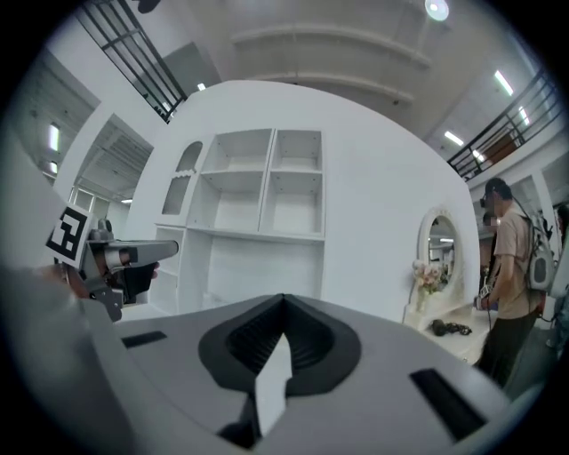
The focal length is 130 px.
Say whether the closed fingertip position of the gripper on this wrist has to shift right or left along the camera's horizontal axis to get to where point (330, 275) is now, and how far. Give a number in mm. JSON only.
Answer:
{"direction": "right", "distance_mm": 263}

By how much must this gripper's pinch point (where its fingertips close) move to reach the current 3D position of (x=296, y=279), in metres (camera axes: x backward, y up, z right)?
(-0.631, -0.244, 0.067)

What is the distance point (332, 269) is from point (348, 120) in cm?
128.1

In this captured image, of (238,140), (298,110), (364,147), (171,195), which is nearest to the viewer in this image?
(171,195)

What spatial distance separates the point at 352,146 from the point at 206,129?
54.70 inches

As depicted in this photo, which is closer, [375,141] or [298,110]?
[375,141]

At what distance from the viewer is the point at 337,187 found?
83.0 cm

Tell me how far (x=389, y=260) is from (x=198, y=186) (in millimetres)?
1233

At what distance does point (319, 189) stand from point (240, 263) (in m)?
0.625

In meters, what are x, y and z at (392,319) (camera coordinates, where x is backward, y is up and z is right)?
(-0.634, -0.601, 0.698)

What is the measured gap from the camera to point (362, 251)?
74.1 centimetres

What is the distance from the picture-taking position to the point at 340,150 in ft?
2.915

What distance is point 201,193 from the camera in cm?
68.3

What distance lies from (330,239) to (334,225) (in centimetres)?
9.2

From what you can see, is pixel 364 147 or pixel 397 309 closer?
pixel 397 309

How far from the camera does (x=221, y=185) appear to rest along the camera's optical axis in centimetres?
78.2

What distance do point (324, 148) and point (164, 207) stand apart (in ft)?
3.155

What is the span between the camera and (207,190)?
733 millimetres

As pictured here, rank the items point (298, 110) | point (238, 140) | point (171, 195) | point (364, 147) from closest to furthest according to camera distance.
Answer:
point (171, 195)
point (238, 140)
point (364, 147)
point (298, 110)

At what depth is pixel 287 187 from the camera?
2.481 ft

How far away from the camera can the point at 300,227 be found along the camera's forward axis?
795mm

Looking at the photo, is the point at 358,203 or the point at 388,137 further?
the point at 388,137

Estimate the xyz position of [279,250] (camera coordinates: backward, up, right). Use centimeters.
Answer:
(-78.1, -13.2, -3.8)

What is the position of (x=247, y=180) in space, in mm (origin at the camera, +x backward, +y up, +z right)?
(-720, 267, -218)

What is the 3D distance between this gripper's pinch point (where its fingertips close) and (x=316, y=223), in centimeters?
59.7

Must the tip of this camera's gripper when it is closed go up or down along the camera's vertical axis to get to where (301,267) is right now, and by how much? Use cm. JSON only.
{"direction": "down", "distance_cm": 17.3}

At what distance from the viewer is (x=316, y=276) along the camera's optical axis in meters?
0.731
